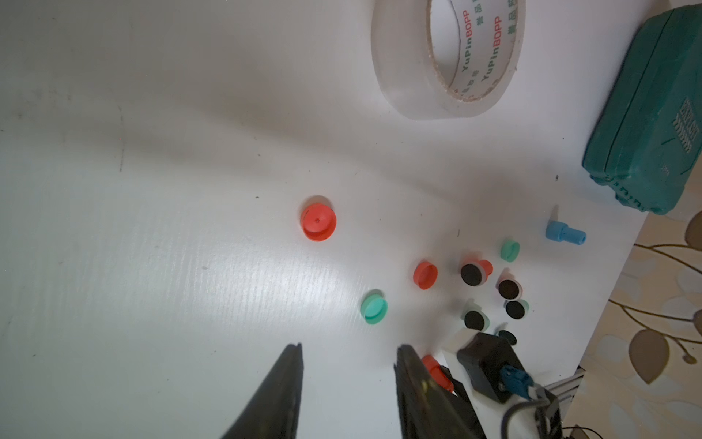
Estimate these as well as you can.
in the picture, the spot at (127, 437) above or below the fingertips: below
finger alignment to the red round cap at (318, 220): 2.4 cm to the left and 0.4 cm up
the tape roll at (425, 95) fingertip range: 14.5 cm
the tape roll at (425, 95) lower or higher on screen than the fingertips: higher
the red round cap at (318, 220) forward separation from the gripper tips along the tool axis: 10.2 cm
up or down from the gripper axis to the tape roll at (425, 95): up
